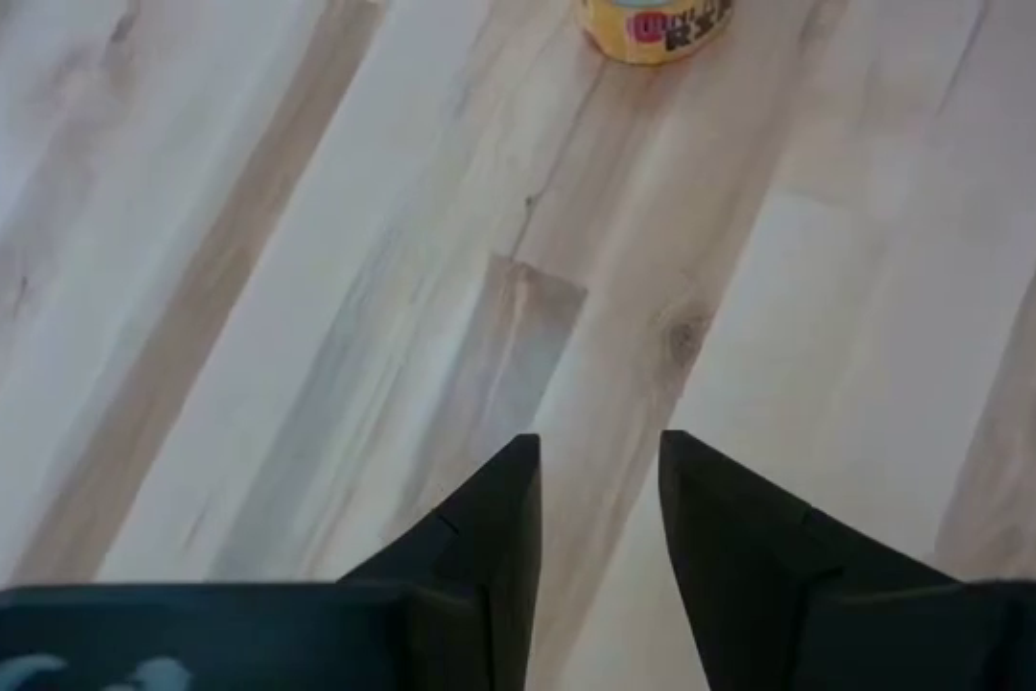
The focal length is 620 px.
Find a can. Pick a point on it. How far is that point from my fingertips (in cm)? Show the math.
Where the fingertips would meet: at (598, 460), depth ≈ 11.0 cm
Can: at (647, 31), depth ≈ 22.1 cm
Forward = object depth − fingertip depth = 22.1 − 11.0 = 11.1 cm
Right of the fingertips ≈ 2.8 cm
Down from the fingertips ≈ -13.4 cm
Straight-line distance = √(forward² + right² + down²) = √(11.1² + 2.8² + (-13.4)²) = 17.6 cm
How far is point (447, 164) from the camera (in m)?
0.246
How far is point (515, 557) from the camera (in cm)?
7.2
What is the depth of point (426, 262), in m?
0.240
